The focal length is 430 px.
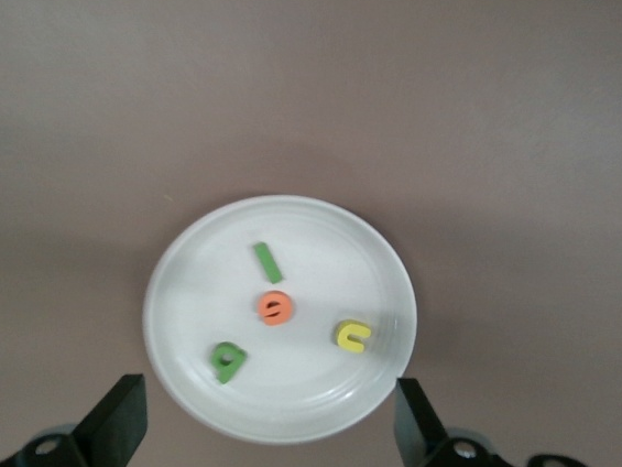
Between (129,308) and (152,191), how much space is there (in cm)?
9.8

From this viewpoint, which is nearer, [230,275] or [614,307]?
[230,275]

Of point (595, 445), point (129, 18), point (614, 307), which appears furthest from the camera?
point (595, 445)

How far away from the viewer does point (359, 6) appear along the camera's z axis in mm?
288

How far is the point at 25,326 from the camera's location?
33.4cm

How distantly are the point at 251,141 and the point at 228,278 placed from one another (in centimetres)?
10.4

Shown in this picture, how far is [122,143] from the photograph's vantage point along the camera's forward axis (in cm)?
30.3

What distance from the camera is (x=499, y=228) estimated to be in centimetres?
32.9

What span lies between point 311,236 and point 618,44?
0.254 m

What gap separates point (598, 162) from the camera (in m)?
0.320

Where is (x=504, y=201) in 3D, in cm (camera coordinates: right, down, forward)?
(14.6, -2.5, 32.4)

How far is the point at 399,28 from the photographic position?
292 mm

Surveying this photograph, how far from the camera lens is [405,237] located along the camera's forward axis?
0.328 meters

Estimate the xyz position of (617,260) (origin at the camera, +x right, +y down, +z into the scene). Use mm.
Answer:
(242, 21, 339)

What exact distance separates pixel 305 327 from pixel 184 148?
0.165 metres

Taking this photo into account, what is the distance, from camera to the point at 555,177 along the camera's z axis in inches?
12.64

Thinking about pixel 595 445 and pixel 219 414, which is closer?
pixel 219 414

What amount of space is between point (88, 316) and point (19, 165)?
0.410 ft

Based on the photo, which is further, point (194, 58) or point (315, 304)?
point (315, 304)

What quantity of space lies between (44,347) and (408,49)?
1.191ft

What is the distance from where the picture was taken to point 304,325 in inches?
13.26

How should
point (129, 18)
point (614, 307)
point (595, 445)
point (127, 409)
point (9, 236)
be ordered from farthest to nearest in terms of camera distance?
point (595, 445), point (614, 307), point (9, 236), point (129, 18), point (127, 409)

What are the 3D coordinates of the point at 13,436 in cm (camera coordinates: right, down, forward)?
(-25.6, 17.5, 35.8)
